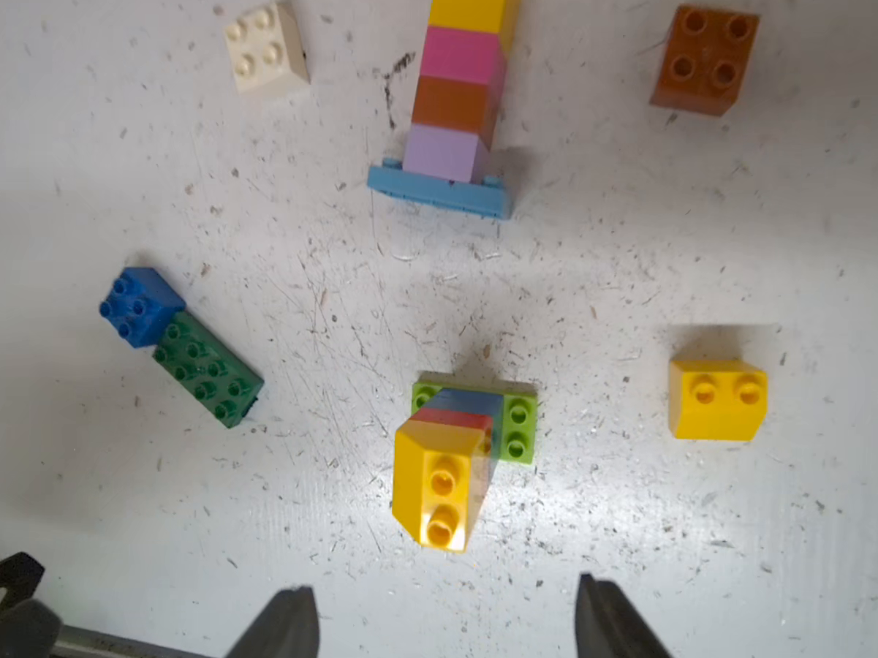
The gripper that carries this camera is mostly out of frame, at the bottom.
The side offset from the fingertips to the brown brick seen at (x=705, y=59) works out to 10.5 centimeters right.
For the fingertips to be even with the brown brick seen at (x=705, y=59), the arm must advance 16.1 centimeters.
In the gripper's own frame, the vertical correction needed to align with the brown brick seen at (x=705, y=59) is 9.3 centimeters up.
